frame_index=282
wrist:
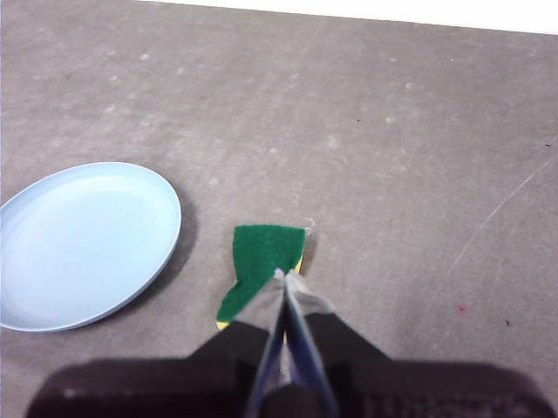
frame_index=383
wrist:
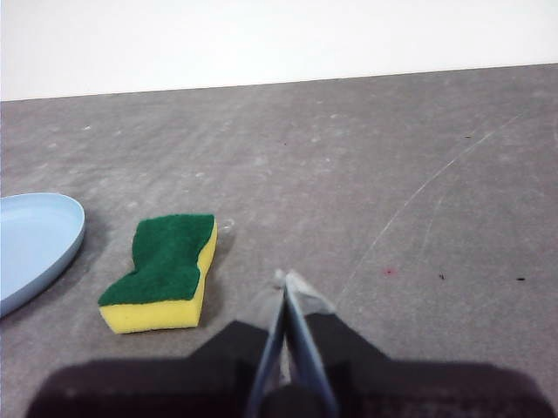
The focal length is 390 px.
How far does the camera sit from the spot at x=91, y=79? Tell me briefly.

34.0 inches from the camera.

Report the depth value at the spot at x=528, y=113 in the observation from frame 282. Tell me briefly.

Roughly 20.1 inches from the viewpoint.

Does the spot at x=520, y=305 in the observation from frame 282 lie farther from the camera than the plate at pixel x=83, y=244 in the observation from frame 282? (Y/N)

N

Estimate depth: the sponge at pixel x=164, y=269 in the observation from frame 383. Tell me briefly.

11.3 inches.

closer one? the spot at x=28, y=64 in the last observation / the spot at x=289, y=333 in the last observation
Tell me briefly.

Looks like the spot at x=289, y=333 in the last observation.

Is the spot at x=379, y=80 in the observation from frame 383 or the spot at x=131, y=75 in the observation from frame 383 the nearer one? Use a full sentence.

The spot at x=379, y=80 in the observation from frame 383 is nearer.

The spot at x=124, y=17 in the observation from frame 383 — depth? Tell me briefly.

30.5 inches or so.

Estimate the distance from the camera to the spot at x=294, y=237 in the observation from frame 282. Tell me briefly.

I'd estimate 14.2 inches.

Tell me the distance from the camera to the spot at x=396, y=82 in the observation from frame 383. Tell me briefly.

I'd estimate 27.3 inches.

